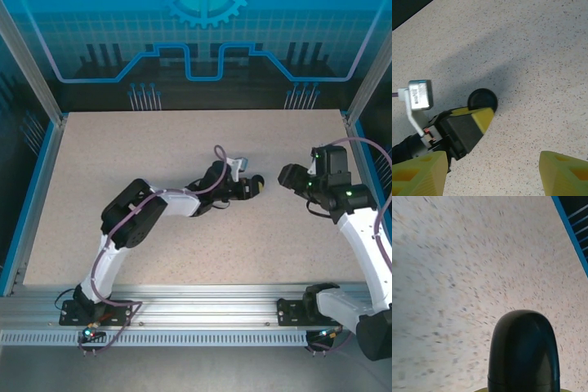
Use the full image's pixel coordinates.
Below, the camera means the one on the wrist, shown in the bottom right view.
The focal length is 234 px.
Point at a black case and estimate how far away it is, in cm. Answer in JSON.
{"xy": [523, 378], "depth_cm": 6.0}
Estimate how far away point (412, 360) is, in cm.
13.6
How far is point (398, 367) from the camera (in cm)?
12.8
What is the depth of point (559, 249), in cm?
37.3
